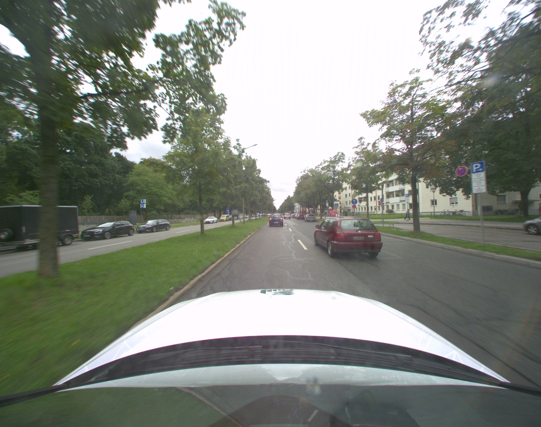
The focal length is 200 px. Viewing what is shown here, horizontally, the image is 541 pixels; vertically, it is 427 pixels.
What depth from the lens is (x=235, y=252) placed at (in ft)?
26.1

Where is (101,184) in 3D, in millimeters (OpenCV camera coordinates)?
(-32614, -5130, 38119)

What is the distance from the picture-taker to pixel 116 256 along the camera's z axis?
21.8 feet

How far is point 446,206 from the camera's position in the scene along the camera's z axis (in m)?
35.6

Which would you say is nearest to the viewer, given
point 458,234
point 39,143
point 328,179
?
point 39,143

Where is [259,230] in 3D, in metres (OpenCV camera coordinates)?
(-1.35, 1.61, 17.84)

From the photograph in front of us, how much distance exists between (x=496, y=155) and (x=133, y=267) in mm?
26462

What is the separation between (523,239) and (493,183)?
10503 millimetres

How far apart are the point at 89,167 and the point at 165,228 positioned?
24500 millimetres

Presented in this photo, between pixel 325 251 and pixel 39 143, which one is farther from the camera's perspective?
pixel 325 251

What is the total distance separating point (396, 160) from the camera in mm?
11793

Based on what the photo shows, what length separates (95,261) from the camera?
5.89m

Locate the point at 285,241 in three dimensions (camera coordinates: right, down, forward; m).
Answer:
(0.61, 1.54, 10.87)

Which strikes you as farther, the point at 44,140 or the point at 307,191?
the point at 307,191

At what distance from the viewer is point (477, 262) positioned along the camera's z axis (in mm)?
6005

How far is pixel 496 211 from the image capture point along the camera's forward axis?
30.2 m

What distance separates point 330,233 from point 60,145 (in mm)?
7117

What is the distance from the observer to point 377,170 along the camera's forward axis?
14334 mm

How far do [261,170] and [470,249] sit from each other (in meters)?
16.8

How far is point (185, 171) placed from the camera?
34.4ft

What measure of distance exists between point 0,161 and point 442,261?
26865 millimetres

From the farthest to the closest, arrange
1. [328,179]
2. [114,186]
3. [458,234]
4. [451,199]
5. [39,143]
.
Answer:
[114,186], [451,199], [328,179], [458,234], [39,143]
